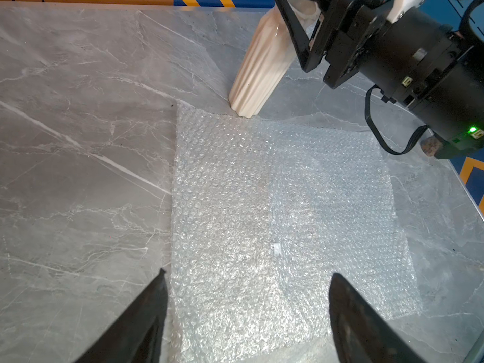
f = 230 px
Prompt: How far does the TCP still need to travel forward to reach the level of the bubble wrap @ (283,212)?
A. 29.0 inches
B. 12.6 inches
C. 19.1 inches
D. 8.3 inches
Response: D

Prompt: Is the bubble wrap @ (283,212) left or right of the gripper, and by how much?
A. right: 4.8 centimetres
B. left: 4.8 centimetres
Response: A

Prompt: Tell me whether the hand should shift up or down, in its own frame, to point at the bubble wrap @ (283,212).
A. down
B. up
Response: A

